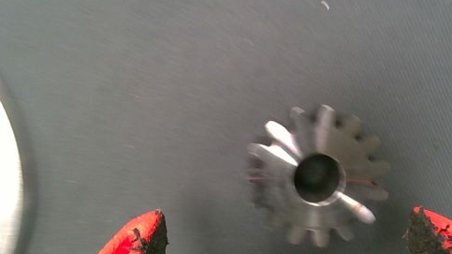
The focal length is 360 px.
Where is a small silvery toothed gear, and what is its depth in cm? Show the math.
Location: (314, 171)
Endpoints: (251, 181), (386, 172)
Apparent size = √((386 - 251)² + (181 - 172)²) = 135 px
Physical size ≈ 4.5 cm
Depth = focal length × physical size / apparent size = 360 × 4.5 / 135 = 12.0 cm
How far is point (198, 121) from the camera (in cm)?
13.2
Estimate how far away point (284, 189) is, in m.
0.117
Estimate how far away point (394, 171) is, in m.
0.132
